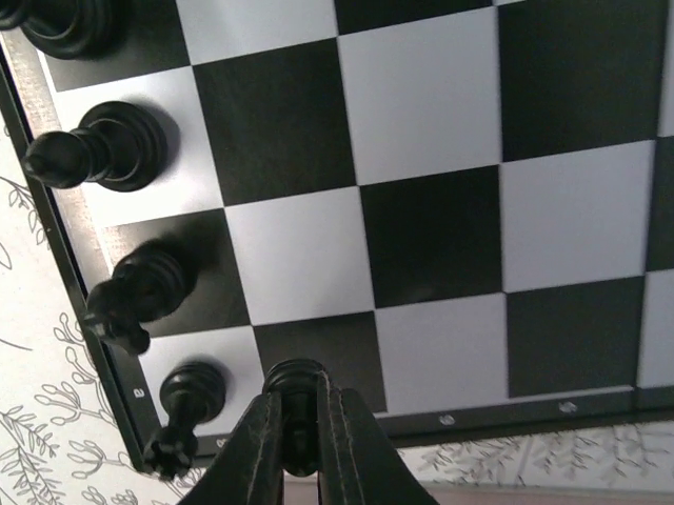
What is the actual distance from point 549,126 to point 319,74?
50 millimetres

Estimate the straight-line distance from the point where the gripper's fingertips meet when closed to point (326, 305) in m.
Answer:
0.029

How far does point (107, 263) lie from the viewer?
10.9 cm

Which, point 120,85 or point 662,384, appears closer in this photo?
point 120,85

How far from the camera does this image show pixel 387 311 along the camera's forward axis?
4.50 inches

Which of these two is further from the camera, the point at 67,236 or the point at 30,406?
the point at 30,406

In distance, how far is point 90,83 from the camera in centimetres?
9.5

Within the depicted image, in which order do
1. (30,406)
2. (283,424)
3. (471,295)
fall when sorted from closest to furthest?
(283,424)
(471,295)
(30,406)

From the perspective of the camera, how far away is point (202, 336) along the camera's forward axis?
116 millimetres

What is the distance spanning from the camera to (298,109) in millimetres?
98

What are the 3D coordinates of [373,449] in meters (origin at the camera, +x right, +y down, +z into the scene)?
(0.005, 0.029, 0.067)

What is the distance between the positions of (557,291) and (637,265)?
0.061 feet

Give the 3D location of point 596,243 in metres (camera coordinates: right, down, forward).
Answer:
(0.060, -0.002, 0.109)

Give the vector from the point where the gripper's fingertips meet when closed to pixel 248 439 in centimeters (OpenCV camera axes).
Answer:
(-0.8, -0.5, -2.5)

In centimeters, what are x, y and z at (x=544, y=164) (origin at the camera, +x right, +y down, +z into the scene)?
(4.5, -1.9, 10.3)

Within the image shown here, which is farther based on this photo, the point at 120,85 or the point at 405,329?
the point at 405,329

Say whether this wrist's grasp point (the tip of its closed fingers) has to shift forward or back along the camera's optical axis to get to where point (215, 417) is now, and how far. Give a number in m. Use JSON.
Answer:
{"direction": "forward", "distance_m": 0.022}

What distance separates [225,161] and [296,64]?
0.085 feet

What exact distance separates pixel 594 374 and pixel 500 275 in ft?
0.127

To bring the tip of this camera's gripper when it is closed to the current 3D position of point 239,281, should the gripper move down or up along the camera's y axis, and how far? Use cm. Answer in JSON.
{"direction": "up", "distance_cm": 2.8}

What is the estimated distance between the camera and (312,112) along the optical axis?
98 millimetres

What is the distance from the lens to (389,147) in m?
0.101

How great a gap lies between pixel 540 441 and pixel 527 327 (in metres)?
0.055

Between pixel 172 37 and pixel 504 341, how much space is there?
0.347 feet

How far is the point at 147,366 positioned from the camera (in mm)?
119

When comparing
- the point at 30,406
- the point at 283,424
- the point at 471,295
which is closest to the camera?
the point at 283,424

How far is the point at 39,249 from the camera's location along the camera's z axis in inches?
4.89
